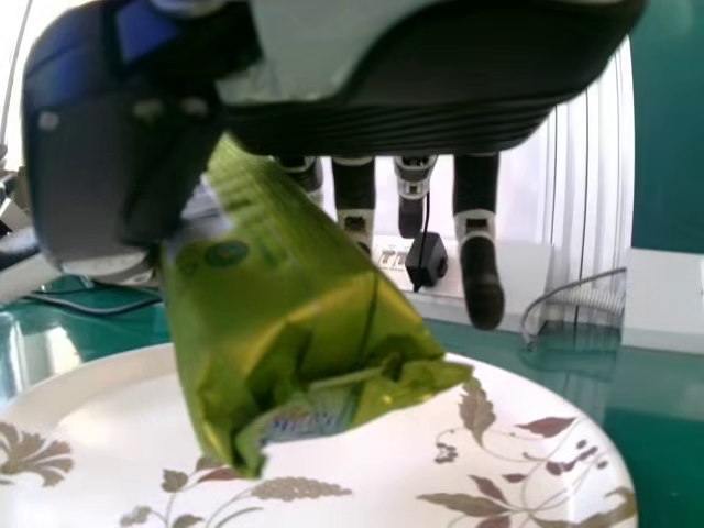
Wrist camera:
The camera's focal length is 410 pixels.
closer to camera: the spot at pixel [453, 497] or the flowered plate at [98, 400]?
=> the spot at pixel [453, 497]
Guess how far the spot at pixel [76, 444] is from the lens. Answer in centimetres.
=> 16.2 centimeters
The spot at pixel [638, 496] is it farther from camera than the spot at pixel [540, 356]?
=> no
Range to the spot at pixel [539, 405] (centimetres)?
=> 21.3 centimeters
